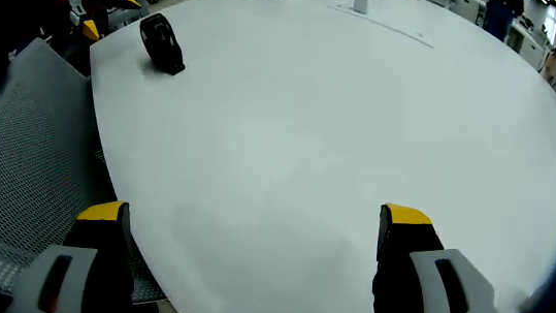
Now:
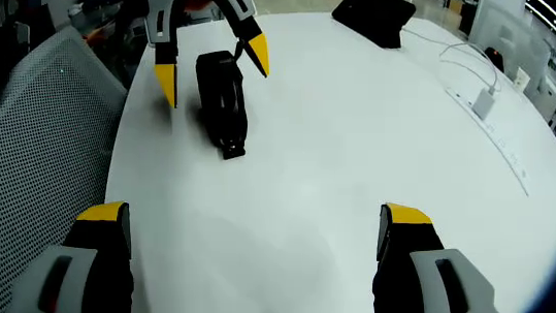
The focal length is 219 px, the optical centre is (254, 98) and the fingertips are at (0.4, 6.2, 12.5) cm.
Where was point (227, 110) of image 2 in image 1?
[166, 42]
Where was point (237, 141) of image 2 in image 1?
[178, 62]
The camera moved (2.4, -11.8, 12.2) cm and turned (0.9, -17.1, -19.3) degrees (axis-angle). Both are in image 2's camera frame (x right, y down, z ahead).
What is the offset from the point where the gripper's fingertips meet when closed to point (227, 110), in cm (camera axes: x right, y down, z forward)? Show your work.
In image 1: (166, 42)
Lens distortion: too large to triangulate
Depth by eye ≈ 21.9 cm
Right of the camera = (x - centre x) * depth / focal length = (227 - 254) * 21.9 / 219 = -2.7 cm
Down from the camera = (y - centre y) * depth / focal length = (110 - 98) * 21.9 / 219 = 1.2 cm
From the fingertips = (right, down, depth) - fingertips = (-2.7, 1.2, 21.9) - (0.4, 6.2, 12.5) = (-3.1, -5.0, 9.4) cm
Is that point where the fingertips would close? no
